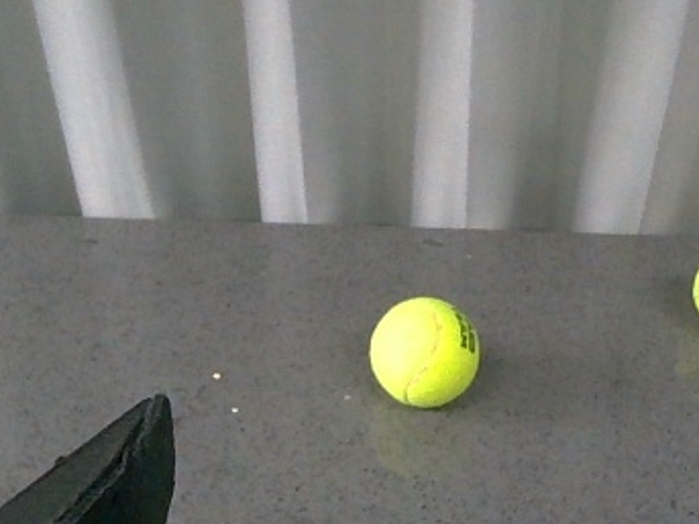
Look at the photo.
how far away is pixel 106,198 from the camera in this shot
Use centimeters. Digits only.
72.4
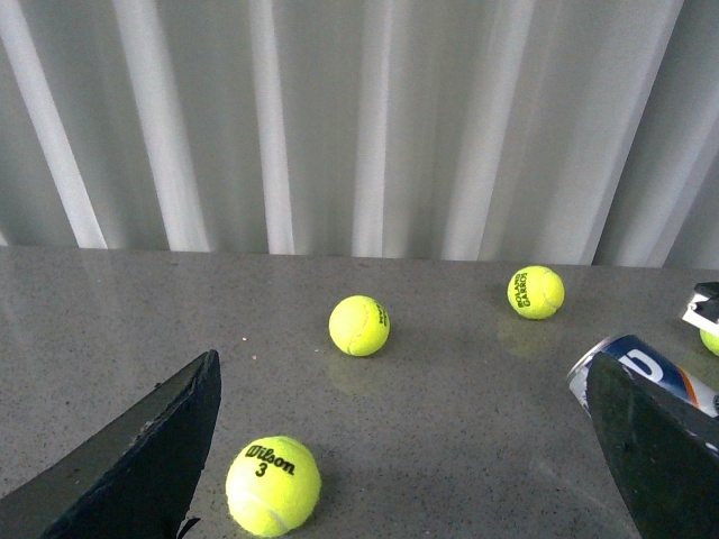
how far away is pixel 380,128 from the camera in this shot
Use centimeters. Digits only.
59.7
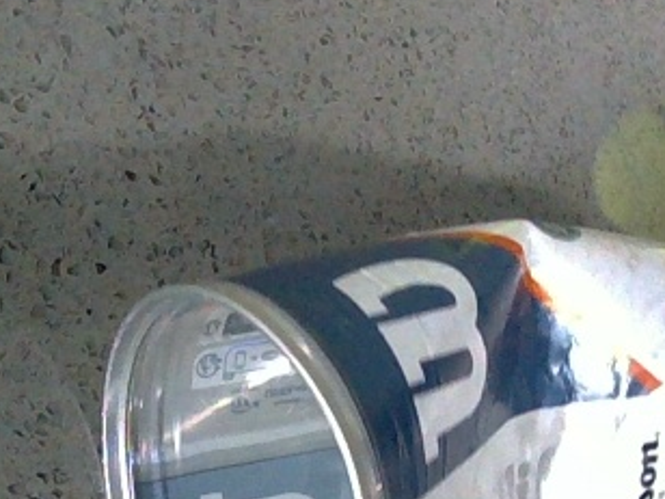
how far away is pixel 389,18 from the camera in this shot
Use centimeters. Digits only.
26.2
